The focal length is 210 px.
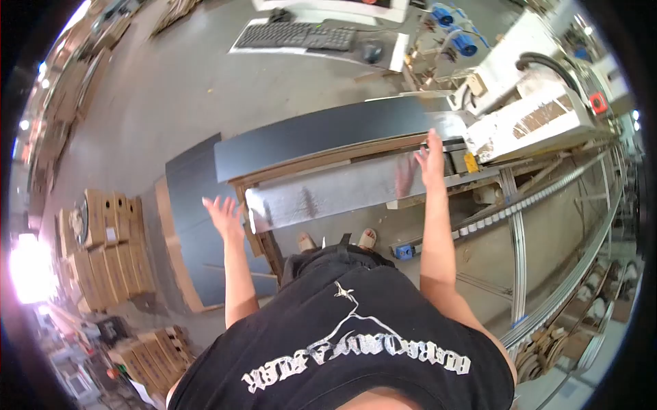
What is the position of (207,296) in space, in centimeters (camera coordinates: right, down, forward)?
(-85.2, 61.7, 119.0)

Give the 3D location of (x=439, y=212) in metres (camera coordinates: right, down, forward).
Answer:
(0.248, 0.010, 0.432)

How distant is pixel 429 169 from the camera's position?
1.477 feet

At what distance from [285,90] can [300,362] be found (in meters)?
1.886

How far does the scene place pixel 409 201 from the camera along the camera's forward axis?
918mm

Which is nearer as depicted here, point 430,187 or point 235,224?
point 430,187

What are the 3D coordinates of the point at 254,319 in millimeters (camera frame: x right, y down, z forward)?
(-101, 149, 241)

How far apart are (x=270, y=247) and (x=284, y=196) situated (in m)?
0.871

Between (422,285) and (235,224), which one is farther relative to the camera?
(235,224)

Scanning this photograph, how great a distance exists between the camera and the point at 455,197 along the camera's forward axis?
1.543 m

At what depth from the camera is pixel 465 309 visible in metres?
0.270

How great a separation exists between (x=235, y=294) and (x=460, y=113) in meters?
0.851

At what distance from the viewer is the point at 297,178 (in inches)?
23.67

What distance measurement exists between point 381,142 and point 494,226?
1504 millimetres

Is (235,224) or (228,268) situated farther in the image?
(235,224)

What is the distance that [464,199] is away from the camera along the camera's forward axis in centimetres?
153.2

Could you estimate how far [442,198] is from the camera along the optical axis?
17.13 inches

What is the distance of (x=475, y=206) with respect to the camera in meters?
1.551

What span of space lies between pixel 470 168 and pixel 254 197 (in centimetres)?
68.0

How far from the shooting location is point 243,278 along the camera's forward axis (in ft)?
1.430

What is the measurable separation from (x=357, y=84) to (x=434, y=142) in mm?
1396
